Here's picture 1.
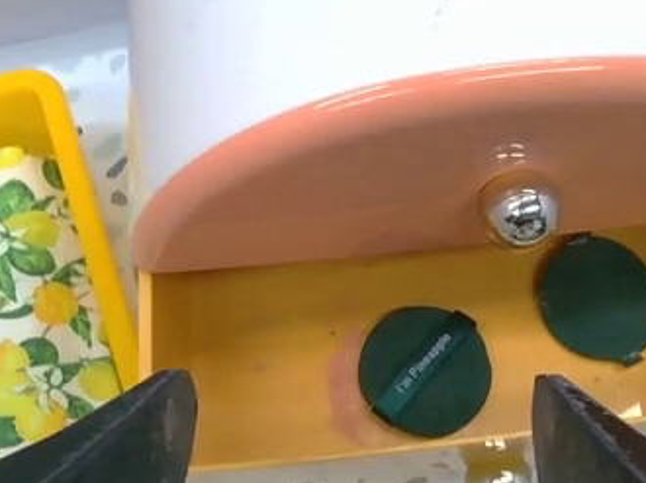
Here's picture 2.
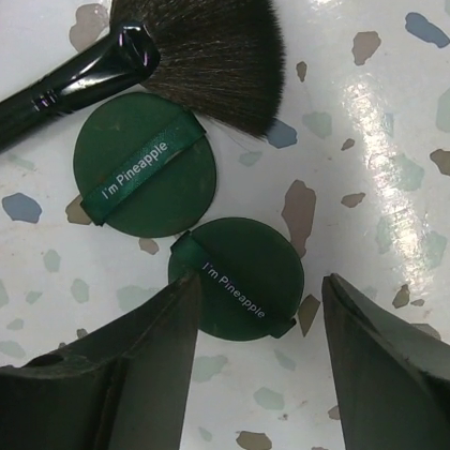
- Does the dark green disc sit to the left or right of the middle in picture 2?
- Left.
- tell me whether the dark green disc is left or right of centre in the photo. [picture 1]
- Right.
